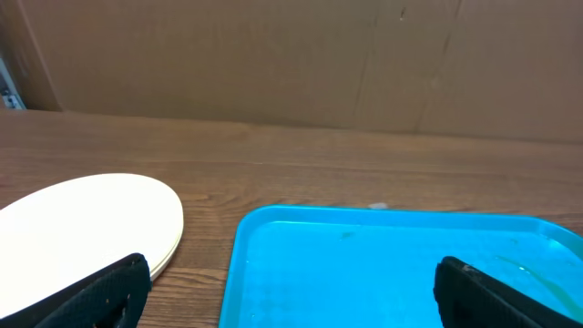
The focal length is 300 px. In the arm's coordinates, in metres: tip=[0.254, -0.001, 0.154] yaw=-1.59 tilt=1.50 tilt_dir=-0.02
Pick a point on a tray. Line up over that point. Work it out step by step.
Tray: at (332, 268)
Spot straight below the gripper: below the picture
Gap right in the picture ≈ 0.056 m
Gap up in the picture ≈ 0.143 m
Picture right, in the arm's axes = (cos(yaw), sin(yaw)) = (cos(-1.59), sin(-1.59)) = (-0.019, -1.000)
Picture up, in the arm's axes = (-sin(yaw), cos(yaw)) = (1.000, -0.019)
Move = gap right × picture right + gap up × picture up = 0.056 × (-0.019, -1.000) + 0.143 × (1.000, -0.019) = (0.142, -0.059) m
New position = tip + move = (0.254, -0.001) + (0.142, -0.059) = (0.396, -0.060) m
Distance to move = √(0.142² + (-0.059)²) = 0.154 m
Lined up to begin with (within 0.02 m)? 0.154 ≥ 0.02, so no
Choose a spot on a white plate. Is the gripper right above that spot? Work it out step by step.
White plate: at (104, 217)
Spot straight below the gripper: below the picture
Gap right in the picture ≈ -0.203 m
Gap up in the picture ≈ 0.195 m
Picture right, in the arm's axes = (cos(yaw), sin(yaw)) = (cos(-1.59), sin(-1.59)) = (-0.019, -1.000)
Picture up, in the arm's axes = (-sin(yaw), cos(yaw)) = (1.000, -0.019)
Move = gap right × picture right + gap up × picture up = -0.203 × (-0.019, -1.000) + 0.195 × (1.000, -0.019) = (0.199, 0.199) m
New position = tip + move = (0.254, -0.001) + (0.199, 0.199) = (0.453, 0.198) m
Distance to move = √(0.199² + 0.199²) = 0.281 m
Lined up (within 0.02 m)? 0.281 ≥ 0.02, so no
